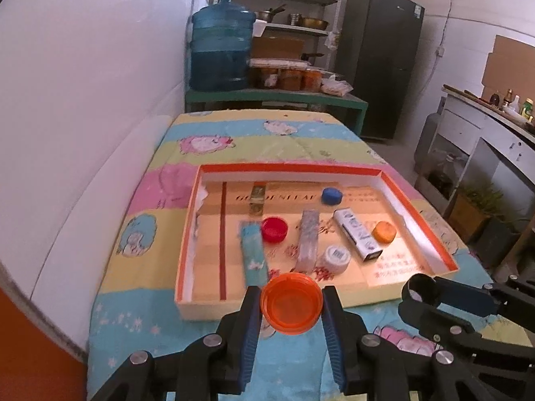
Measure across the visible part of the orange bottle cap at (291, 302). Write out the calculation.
Actual span ~ 3.1 cm
Edge pixels: (291, 272), (291, 335)
Span in the image = 335 - 272 = 63 px
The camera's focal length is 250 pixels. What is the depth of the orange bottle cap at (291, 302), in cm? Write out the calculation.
Depth = focal length * actual span / span in the image = 250 * 3.1 / 63 = 12.3 cm
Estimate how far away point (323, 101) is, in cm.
97.7
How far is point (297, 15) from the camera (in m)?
1.540
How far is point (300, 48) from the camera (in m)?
0.938
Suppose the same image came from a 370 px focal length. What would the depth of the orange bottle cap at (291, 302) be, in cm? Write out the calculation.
Depth = focal length * actual span / span in the image = 370 * 3.1 / 63 = 18.2 cm
